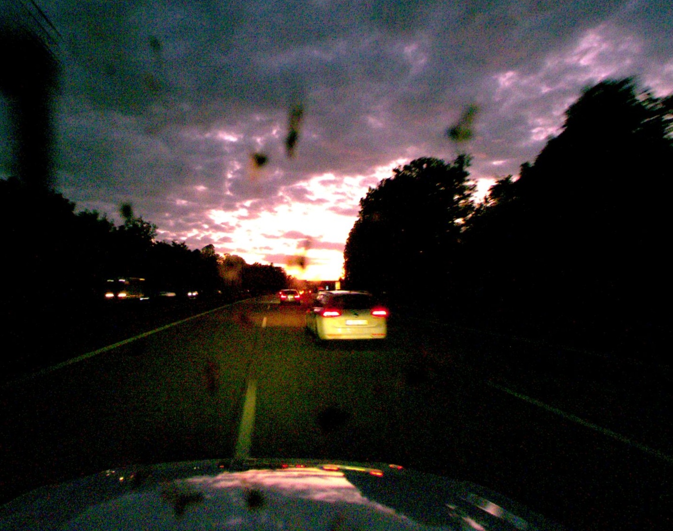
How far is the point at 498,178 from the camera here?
80.2 meters

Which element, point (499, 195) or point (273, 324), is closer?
point (273, 324)

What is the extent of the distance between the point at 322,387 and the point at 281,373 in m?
1.24

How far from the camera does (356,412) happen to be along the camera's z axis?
18.0 feet

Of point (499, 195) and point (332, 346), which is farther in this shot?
point (499, 195)

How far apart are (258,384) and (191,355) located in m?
3.56

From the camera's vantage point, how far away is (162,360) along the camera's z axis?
915 cm

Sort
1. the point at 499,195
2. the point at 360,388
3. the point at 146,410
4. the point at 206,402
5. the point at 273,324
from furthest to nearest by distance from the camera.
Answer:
the point at 499,195 > the point at 273,324 > the point at 360,388 > the point at 206,402 > the point at 146,410

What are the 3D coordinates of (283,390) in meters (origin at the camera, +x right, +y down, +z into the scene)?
(-0.75, 1.79, 6.58)

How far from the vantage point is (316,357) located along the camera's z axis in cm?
985

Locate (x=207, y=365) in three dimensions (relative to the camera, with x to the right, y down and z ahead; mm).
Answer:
(-2504, 1930, 8609)

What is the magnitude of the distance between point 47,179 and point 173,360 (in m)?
6.57

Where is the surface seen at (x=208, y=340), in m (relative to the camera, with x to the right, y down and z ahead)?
(-3.77, 2.20, 13.08)

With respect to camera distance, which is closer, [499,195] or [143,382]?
[143,382]

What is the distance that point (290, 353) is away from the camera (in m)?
10.4

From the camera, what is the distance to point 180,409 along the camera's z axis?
17.8 ft

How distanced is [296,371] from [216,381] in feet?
5.05

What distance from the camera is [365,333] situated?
400 inches

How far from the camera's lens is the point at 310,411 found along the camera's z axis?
5470 mm

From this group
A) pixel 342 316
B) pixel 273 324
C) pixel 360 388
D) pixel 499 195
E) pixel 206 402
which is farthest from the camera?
pixel 499 195

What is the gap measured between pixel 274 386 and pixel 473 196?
82832mm

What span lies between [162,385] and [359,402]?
3075 millimetres

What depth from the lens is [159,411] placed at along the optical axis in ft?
17.5
